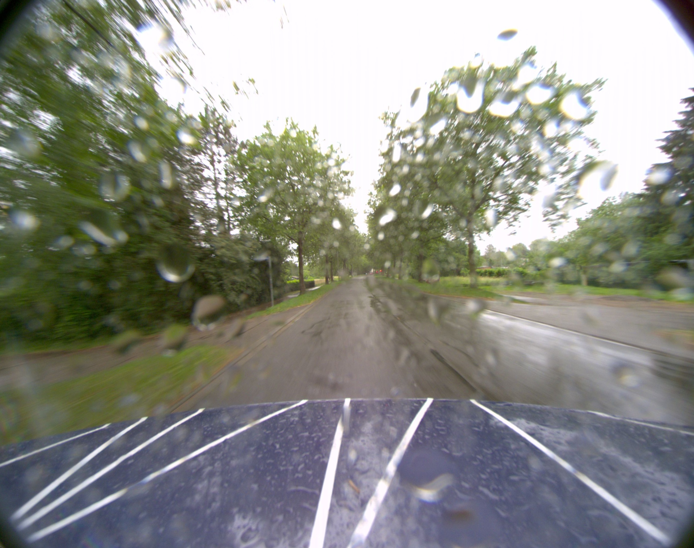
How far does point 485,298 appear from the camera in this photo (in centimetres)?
1378

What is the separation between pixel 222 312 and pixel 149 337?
5637mm

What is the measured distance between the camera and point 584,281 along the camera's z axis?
27.0m

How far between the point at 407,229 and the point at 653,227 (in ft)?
86.9

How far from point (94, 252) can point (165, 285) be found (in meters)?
11.5

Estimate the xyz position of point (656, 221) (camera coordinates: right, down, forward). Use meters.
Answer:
(34.58, -6.23, 27.34)

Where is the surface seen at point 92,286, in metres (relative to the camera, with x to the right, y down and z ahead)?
(-14.48, 0.59, 13.79)

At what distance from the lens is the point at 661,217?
2687 cm

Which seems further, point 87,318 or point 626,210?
point 626,210

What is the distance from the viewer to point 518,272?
127 ft

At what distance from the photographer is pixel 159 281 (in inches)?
503

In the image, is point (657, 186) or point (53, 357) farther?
point (657, 186)

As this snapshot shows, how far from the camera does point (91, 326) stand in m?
12.3

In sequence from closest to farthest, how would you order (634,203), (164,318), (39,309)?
(39,309)
(164,318)
(634,203)

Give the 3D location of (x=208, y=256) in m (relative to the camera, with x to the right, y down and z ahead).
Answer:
(-9.01, -1.29, 15.67)

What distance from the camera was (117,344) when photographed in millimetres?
11769

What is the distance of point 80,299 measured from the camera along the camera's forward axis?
12063 mm

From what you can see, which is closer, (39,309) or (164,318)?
(39,309)

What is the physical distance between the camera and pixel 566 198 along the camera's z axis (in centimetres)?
1516

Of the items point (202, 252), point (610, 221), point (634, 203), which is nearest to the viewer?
point (202, 252)

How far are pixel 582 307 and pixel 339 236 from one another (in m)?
28.5

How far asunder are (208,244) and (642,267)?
123 feet

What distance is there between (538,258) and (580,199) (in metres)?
42.8
